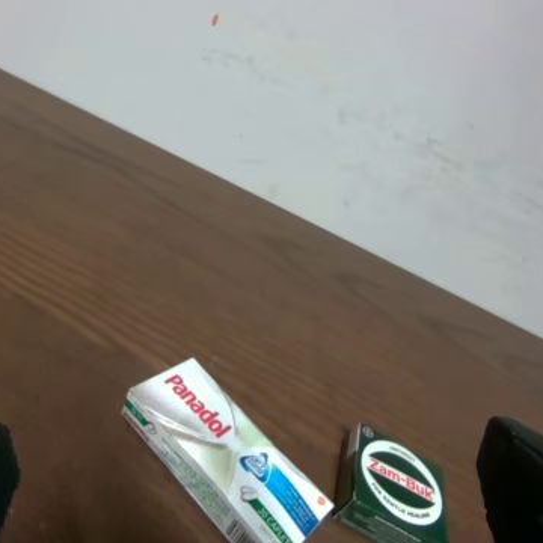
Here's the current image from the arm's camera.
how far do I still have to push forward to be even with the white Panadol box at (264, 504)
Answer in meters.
The white Panadol box at (264, 504): 0.098 m.

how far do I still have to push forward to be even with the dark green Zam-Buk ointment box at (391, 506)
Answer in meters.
The dark green Zam-Buk ointment box at (391, 506): 0.122 m.

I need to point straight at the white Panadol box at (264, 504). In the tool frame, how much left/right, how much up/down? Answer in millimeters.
Aligning the claw with the white Panadol box at (264, 504) in the gripper's frame takes 15 mm to the right and 140 mm down.

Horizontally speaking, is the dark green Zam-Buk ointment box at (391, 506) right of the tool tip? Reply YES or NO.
YES.

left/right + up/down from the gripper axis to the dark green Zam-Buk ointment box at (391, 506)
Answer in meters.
The sideways and vertical offset from the gripper's axis to the dark green Zam-Buk ointment box at (391, 506) is 0.090 m to the right and 0.172 m down.

